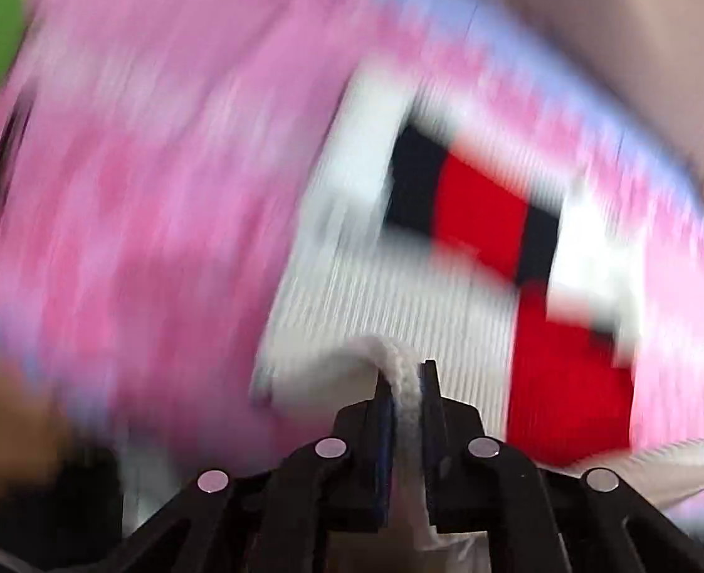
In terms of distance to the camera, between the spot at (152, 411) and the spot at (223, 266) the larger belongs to the spot at (223, 266).
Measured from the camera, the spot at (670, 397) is forty-two centimetres away.
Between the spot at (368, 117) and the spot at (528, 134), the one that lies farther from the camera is the spot at (528, 134).
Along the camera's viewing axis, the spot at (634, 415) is thirty-nine centimetres out.
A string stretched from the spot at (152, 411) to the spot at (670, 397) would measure sixty-six centimetres.
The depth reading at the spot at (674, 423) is forty-one centimetres.
